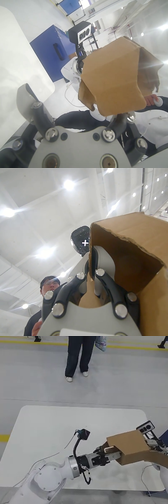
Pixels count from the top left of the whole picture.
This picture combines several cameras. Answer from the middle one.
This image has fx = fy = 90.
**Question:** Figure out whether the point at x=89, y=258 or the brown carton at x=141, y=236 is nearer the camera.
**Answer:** The brown carton at x=141, y=236.

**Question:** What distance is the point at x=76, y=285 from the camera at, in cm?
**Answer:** 8.0 cm.

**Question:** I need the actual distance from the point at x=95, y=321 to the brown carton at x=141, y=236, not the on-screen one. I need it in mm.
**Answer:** 79 mm.

